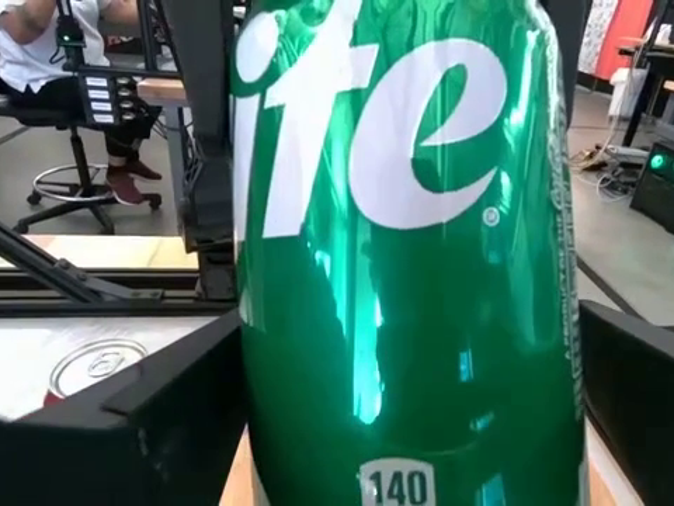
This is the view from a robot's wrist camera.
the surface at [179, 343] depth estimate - 84 millimeters.
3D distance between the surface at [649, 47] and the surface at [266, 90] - 4824 millimeters.
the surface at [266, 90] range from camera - 77 millimeters.
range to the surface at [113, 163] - 2374 millimeters.
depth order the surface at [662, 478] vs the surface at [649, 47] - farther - The surface at [649, 47].
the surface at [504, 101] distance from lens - 68 millimeters.
